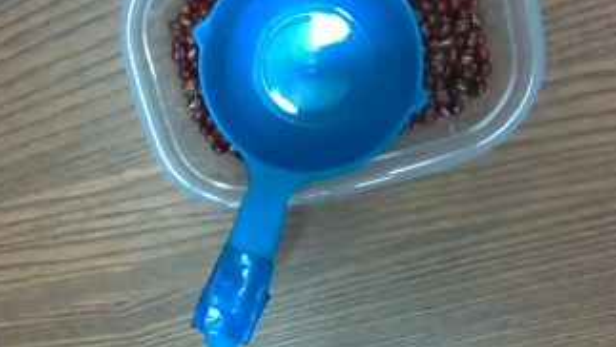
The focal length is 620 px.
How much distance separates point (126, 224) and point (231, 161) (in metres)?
0.095

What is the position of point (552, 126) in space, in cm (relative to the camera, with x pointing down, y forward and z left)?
(-2.3, 32.9, -12.1)

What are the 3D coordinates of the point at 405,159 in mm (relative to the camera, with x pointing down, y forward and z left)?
(-6, 266, -39)

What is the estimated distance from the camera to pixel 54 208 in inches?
13.15

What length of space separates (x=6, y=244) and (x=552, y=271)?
302mm

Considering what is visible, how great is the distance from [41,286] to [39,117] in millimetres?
100

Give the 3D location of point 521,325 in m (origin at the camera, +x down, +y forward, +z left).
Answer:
(0.083, 0.351, -0.114)

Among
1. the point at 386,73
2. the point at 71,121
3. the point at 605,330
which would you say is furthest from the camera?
the point at 605,330

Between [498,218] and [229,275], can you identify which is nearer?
[229,275]

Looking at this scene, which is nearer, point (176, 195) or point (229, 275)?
point (229, 275)

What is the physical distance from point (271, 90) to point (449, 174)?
115 mm

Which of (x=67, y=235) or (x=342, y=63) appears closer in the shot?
(x=342, y=63)

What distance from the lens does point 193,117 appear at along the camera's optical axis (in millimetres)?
275

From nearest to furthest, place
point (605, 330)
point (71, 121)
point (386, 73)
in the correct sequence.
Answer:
point (386, 73)
point (71, 121)
point (605, 330)

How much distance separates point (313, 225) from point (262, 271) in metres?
0.085

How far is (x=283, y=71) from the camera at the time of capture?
267mm

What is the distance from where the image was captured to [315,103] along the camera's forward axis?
0.269 m

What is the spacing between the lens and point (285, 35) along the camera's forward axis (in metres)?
0.264

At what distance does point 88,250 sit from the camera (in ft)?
1.114

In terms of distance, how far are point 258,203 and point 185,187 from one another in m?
0.032

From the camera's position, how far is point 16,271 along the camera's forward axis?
0.341 m

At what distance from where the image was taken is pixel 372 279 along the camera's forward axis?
34.5 cm

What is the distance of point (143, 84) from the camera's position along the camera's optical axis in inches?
9.78
